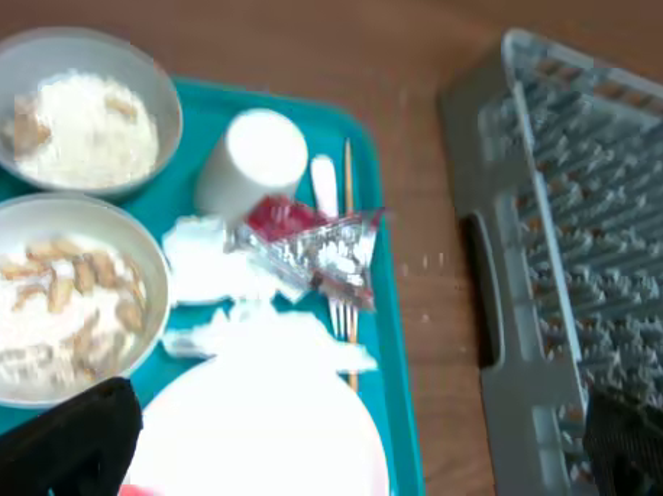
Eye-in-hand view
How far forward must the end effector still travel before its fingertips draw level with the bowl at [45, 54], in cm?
Roughly 26.8 centimetres

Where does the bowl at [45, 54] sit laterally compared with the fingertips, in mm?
216 millimetres left

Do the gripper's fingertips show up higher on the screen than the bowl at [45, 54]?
No

